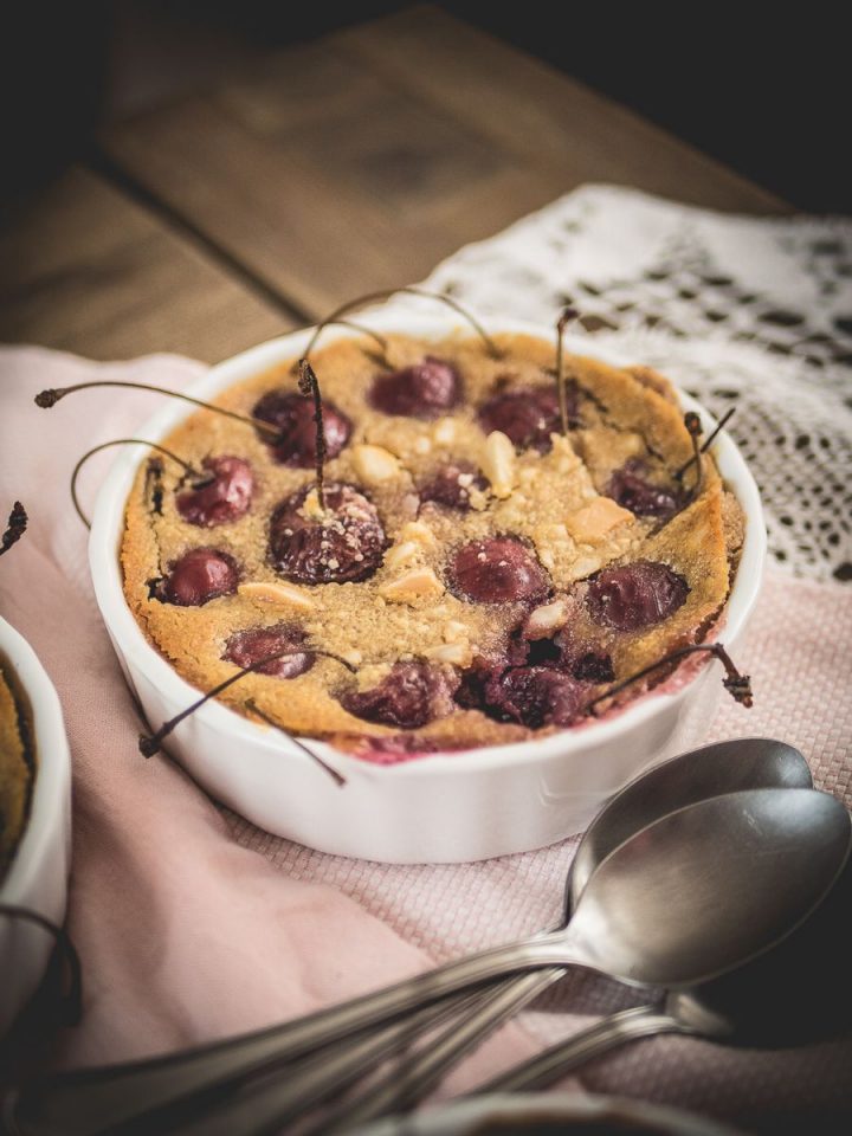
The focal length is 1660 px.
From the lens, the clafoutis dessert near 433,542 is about 13.5 in away.
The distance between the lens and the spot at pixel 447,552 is 13.5 in.
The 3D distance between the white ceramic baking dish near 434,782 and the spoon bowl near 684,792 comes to 2.0 in.
